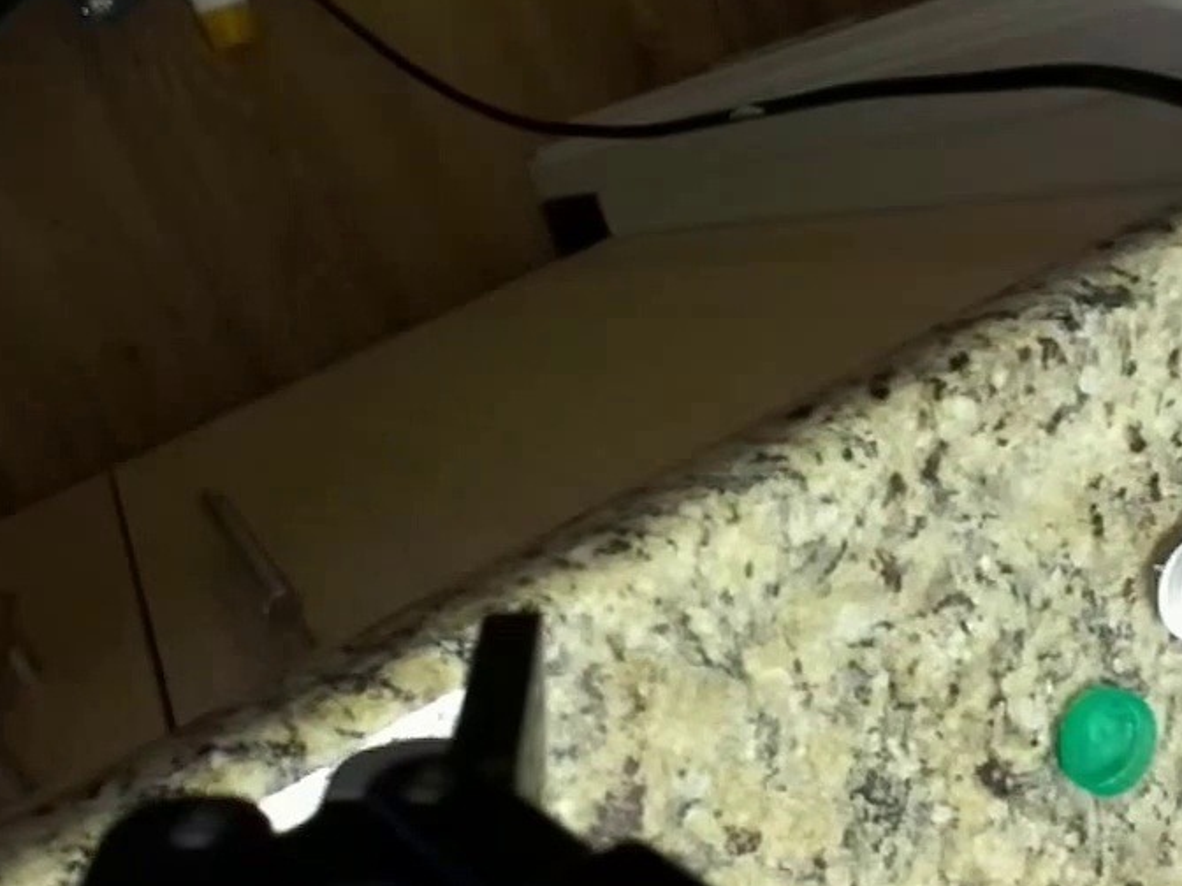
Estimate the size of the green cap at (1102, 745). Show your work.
Actual span ~ 3.4 cm
Endpoints: (1090, 796), (1117, 686)
Apparent span = sqrt((1117 - 1090)**2 + (796 - 686)**2) = 113 px
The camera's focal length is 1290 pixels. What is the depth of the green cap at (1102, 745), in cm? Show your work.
Depth = focal length * actual span / apparent span = 1290 * 3.4 / 113 = 38.8 cm
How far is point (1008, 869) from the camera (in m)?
0.385
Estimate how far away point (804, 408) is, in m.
0.355
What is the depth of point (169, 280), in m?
1.110
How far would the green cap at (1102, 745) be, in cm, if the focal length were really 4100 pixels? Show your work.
Depth = focal length * actual span / apparent span = 4100 * 3.4 / 113 = 123.4 cm
